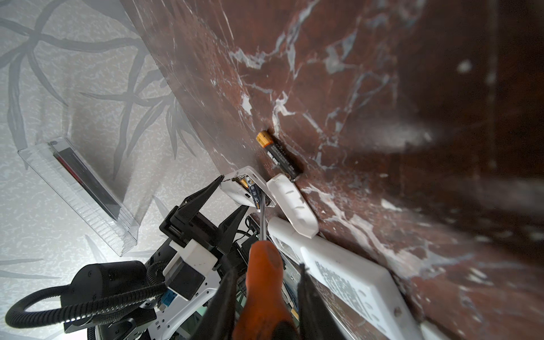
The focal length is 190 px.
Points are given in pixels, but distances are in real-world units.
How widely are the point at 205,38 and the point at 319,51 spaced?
12.3cm

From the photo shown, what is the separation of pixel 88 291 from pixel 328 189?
28.2 cm

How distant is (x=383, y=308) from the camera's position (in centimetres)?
10.5

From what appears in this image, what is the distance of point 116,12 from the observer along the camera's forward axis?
1.790ft

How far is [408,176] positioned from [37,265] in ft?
3.184

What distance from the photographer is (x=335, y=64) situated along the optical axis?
2.68 inches

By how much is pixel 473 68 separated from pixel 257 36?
0.086m

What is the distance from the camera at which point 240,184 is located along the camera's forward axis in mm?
238

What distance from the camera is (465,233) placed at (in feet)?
0.202

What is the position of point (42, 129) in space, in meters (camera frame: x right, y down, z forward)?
(-0.624, -0.112, 0.535)

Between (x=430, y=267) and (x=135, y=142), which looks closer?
(x=430, y=267)

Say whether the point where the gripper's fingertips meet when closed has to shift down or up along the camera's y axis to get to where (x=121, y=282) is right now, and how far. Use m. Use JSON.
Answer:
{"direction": "down", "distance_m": 0.076}

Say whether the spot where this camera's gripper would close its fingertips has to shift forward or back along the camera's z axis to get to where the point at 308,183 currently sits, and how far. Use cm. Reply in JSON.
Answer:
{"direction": "forward", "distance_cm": 4.3}

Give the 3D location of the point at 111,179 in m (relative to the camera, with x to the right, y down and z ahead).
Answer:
(-0.510, 0.025, 0.636)

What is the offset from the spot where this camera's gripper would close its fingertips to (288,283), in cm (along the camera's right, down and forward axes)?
(7.5, 29.1, 53.2)

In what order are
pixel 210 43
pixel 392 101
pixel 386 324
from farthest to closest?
pixel 210 43 → pixel 386 324 → pixel 392 101

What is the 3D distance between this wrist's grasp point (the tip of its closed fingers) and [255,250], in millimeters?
14

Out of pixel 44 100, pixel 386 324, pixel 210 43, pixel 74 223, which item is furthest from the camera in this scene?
pixel 74 223

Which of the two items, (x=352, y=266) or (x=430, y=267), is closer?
(x=430, y=267)

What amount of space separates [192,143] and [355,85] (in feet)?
2.382

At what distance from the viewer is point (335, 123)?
84mm

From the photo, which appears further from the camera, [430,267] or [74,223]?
[74,223]

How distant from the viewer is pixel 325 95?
0.080 meters

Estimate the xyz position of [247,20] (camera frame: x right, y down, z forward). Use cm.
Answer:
(-0.9, -7.2, 9.7)

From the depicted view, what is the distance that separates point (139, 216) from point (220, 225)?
544 mm

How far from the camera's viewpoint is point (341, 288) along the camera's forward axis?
0.453ft

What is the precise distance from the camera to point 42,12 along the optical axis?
486 mm
